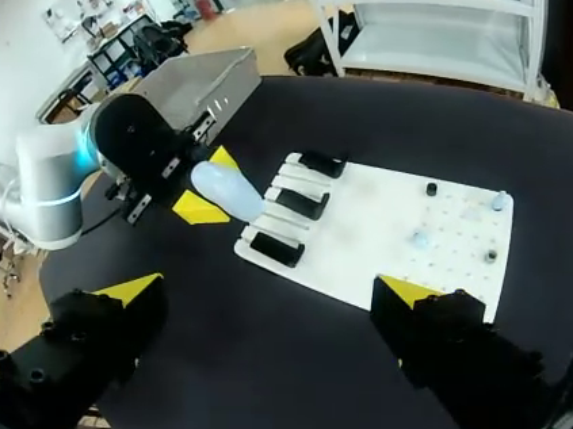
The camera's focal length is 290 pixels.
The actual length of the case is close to six centimetres.
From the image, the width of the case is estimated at three centimetres.
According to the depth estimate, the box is seventy-two centimetres from the camera.
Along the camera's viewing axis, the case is nineteen centimetres out.
